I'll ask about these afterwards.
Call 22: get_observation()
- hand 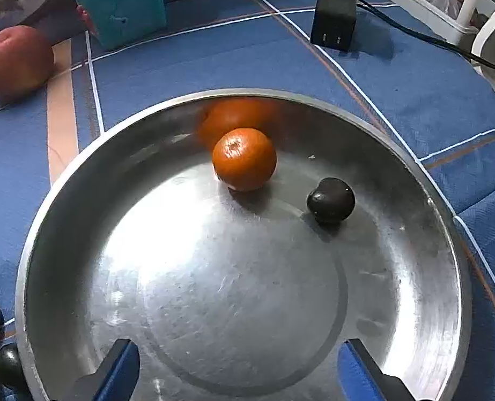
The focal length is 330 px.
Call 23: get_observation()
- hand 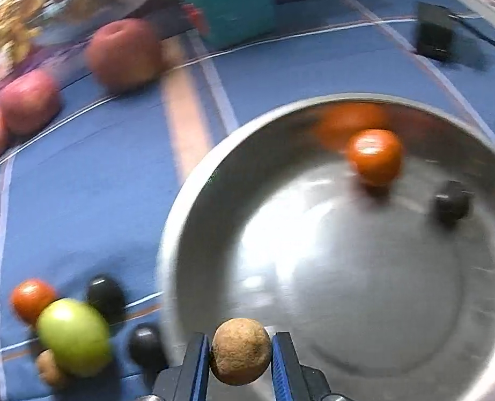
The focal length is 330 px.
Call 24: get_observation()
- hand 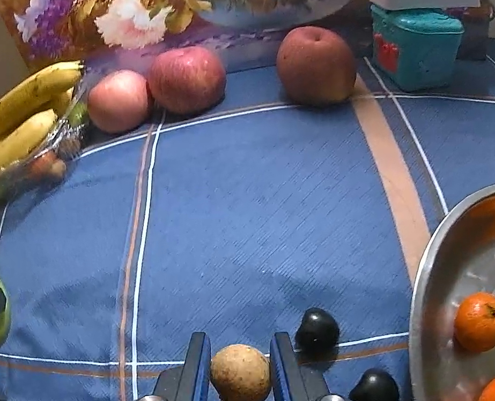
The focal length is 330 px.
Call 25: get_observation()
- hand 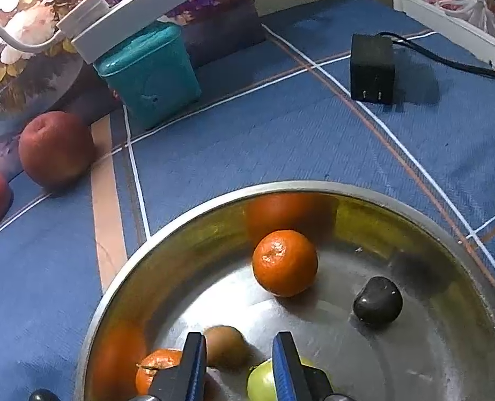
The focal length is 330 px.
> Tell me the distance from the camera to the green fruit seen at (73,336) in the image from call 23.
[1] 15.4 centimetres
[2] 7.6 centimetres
1
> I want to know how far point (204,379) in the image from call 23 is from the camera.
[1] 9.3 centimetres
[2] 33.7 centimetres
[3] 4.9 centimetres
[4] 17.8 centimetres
1
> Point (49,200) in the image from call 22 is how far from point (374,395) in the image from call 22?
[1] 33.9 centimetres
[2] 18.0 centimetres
2
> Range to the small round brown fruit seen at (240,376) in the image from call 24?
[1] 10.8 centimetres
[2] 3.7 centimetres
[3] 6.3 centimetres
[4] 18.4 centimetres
1
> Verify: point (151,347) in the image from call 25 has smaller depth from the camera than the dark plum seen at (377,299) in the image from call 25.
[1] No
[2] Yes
1
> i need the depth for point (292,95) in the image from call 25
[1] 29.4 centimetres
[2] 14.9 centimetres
1
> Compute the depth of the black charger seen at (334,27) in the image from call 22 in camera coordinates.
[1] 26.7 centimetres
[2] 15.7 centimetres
1
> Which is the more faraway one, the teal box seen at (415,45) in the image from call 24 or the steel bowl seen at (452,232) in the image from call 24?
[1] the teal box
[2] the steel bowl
1
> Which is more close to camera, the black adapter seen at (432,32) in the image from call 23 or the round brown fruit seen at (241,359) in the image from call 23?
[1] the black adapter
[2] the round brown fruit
2
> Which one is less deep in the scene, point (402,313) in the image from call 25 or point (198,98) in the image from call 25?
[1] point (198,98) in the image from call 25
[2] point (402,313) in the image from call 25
2
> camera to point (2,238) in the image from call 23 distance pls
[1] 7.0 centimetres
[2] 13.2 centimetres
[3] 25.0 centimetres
3
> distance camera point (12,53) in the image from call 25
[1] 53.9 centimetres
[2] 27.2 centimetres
2
